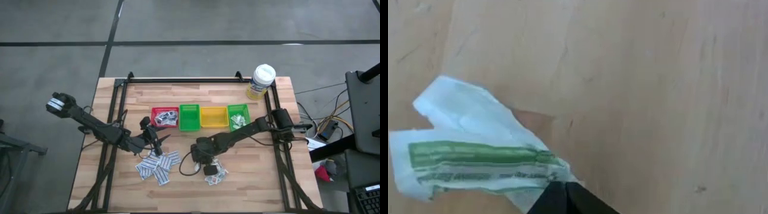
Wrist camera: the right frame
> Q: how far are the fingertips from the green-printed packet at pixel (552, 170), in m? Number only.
0.012
